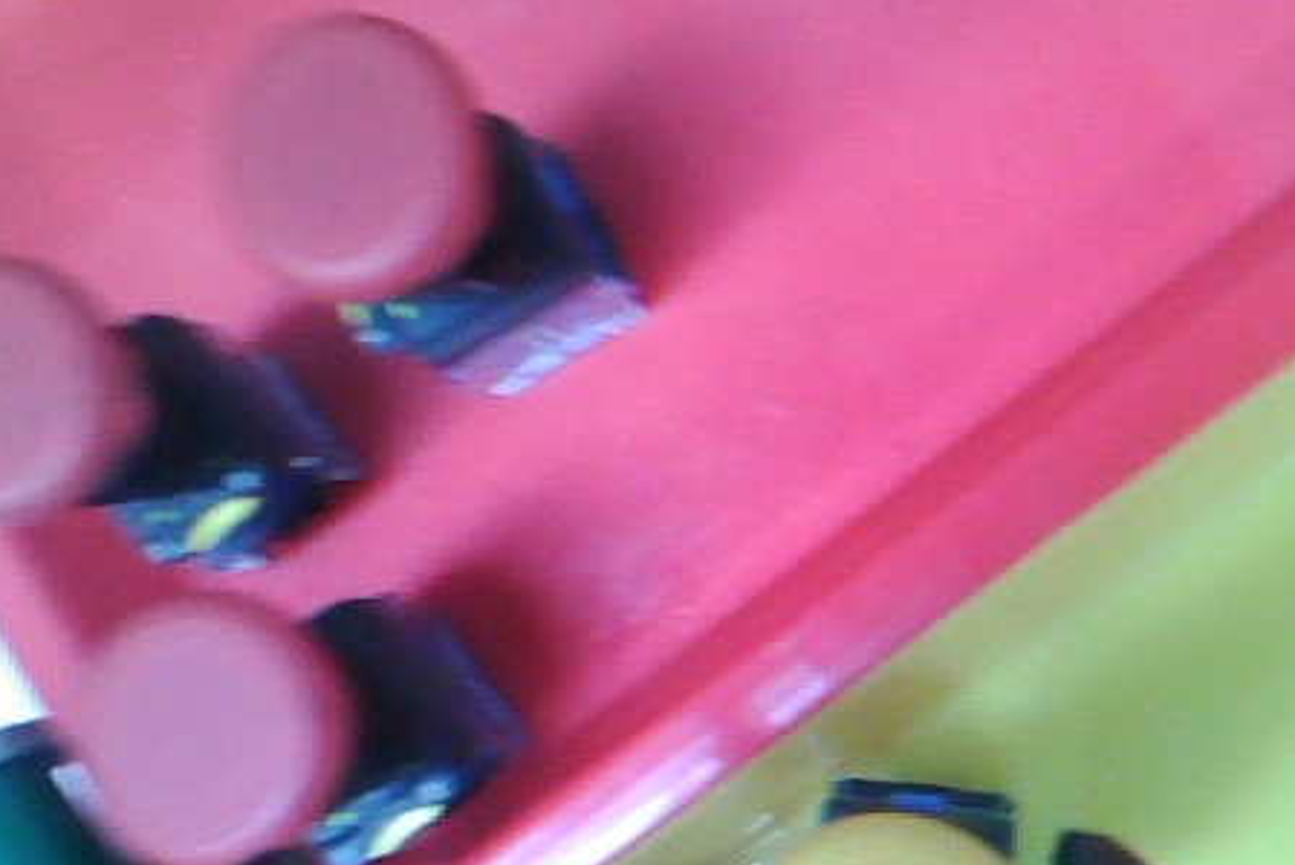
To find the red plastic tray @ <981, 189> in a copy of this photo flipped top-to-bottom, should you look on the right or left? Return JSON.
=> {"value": "right"}
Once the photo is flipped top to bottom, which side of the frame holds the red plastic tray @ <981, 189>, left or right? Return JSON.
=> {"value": "right"}
